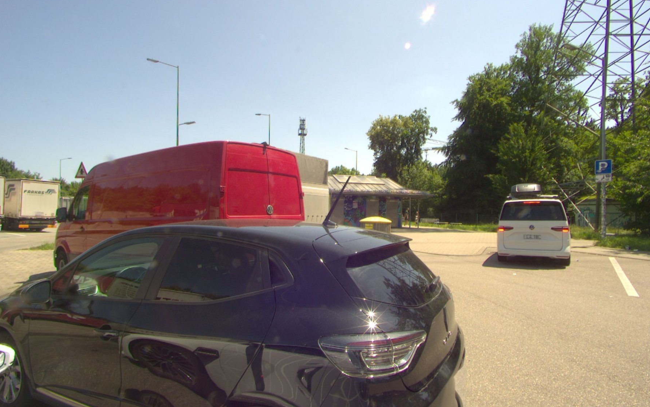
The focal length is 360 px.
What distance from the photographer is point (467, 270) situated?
9340mm

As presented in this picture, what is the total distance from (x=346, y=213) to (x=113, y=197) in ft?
76.7

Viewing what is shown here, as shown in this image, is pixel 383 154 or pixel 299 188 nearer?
pixel 299 188

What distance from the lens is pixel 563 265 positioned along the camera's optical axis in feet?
33.4

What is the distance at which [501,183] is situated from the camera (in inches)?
1295

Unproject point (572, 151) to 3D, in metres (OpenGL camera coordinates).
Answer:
(33.28, 6.67, -47.59)

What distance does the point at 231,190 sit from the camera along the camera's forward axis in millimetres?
5044

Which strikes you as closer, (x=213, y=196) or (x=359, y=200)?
(x=213, y=196)

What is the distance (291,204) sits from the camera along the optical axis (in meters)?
5.99

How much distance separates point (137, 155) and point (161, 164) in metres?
0.96

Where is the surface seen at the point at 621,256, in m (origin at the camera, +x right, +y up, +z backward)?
(10.27, -1.75, -12.19)

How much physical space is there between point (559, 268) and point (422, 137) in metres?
56.0

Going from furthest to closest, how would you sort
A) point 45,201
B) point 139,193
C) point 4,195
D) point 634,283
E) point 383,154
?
point 383,154 > point 45,201 > point 4,195 > point 634,283 > point 139,193

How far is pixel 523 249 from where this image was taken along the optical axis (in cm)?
999

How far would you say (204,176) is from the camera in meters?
5.14

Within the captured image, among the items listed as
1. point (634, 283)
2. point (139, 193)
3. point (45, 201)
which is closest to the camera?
point (139, 193)

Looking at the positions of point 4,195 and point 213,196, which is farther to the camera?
point 4,195

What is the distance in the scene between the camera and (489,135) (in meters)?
49.8

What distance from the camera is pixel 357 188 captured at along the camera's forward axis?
1132 inches

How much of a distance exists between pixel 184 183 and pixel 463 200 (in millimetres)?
52881

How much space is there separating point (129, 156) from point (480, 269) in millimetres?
8707

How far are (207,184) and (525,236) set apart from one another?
350 inches

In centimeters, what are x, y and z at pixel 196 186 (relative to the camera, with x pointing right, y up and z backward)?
(-189, 24, -523)
